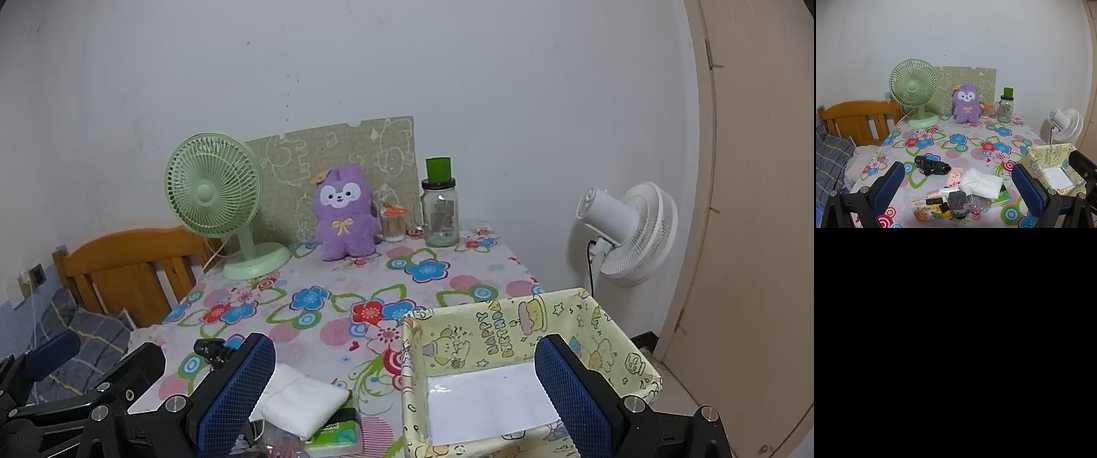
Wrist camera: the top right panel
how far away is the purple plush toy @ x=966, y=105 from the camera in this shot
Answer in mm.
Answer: The depth is 644 millimeters.
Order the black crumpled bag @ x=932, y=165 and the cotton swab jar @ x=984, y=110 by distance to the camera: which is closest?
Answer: I'd say the black crumpled bag.
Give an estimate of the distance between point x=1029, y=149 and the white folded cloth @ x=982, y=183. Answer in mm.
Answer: That's roughly 145 millimeters.
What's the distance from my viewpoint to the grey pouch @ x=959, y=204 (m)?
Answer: Maybe 0.198 meters.
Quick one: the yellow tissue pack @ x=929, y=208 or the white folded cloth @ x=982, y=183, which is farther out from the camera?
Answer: The white folded cloth is farther.
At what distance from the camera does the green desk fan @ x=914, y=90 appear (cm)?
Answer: Close to 49.6 centimeters.
